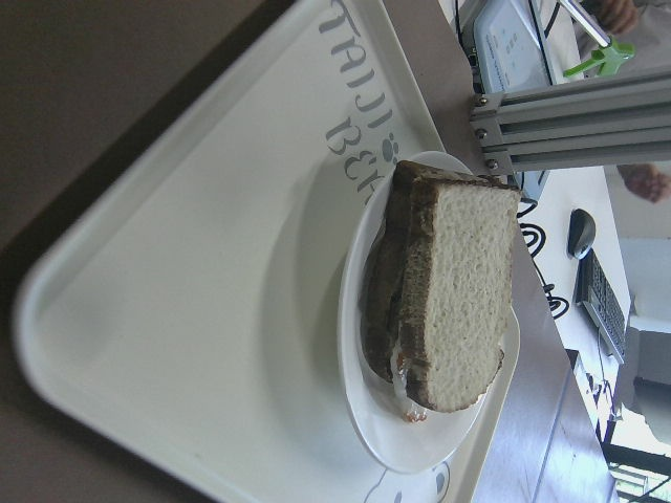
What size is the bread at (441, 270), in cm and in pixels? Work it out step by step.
True size ~ 13.5 cm
Edge pixels: (421, 405), (456, 175)
Size in the image = sqrt((456 - 421)**2 + (405 - 175)**2) = 233 px
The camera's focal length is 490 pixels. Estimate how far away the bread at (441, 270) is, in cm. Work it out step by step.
Distance from the camera = focal length * true size / size in the image = 490 * 13.5 / 233 = 28.4 cm
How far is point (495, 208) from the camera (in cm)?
30.0
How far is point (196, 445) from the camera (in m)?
0.212
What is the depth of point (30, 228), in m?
0.161
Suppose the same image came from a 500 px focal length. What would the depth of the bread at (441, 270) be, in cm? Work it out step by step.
Distance from the camera = focal length * true size / size in the image = 500 * 13.5 / 233 = 29.0 cm
